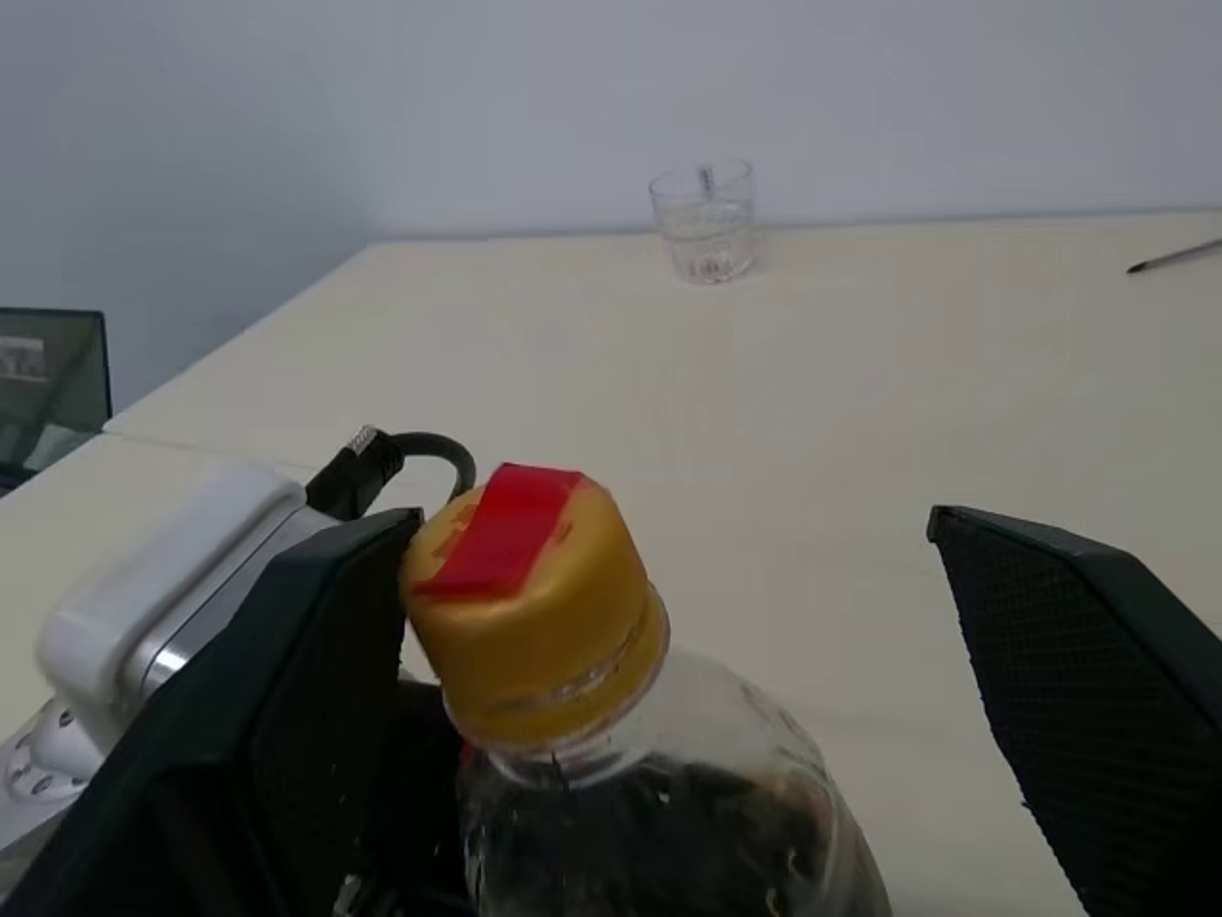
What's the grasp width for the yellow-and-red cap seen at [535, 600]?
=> around 2.7 centimetres
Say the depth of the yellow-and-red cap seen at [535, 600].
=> around 8.1 centimetres
